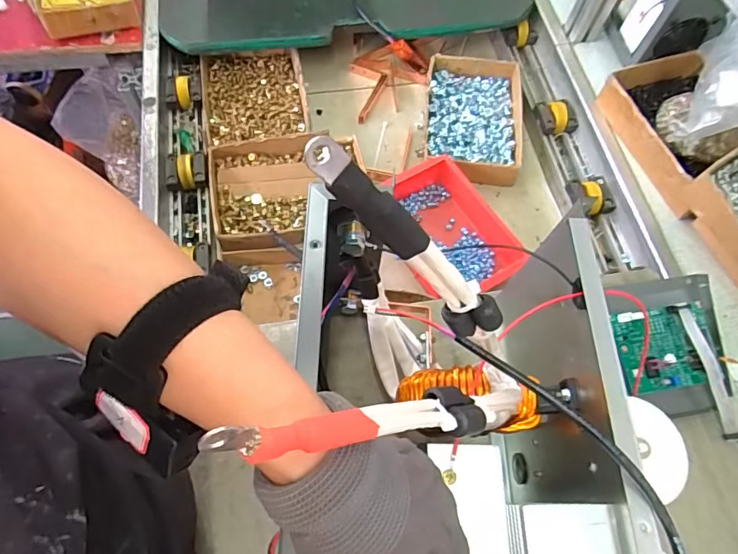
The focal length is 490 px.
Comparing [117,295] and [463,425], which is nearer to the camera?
[117,295]

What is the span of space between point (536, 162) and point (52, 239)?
70.1 cm

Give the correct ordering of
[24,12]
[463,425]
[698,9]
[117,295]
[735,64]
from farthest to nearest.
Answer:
[24,12] > [698,9] > [735,64] > [463,425] > [117,295]

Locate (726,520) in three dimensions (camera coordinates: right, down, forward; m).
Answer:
(0.362, 0.246, 0.493)

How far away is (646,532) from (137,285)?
294 millimetres

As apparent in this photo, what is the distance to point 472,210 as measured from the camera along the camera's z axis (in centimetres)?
71.9

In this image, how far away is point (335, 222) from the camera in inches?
15.44

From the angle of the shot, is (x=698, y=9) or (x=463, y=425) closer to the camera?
(x=463, y=425)

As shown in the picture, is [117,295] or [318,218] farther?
[318,218]

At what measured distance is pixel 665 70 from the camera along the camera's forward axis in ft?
2.289

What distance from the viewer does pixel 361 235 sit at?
39.5 centimetres

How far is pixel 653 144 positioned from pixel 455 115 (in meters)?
0.281

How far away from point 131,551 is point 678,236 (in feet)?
2.212

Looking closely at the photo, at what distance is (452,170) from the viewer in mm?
700

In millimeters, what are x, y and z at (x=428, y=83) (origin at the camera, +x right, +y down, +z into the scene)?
(98, -317, 797)

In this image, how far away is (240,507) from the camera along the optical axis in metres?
0.478

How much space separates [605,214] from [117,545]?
2.226ft

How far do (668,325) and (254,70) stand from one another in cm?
70.1

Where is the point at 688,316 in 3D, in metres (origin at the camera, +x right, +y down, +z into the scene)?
(0.348, 0.043, 0.530)

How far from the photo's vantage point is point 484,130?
767mm

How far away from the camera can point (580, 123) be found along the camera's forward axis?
2.422 ft

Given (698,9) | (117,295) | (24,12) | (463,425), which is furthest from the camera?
(24,12)

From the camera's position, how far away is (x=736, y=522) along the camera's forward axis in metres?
0.492
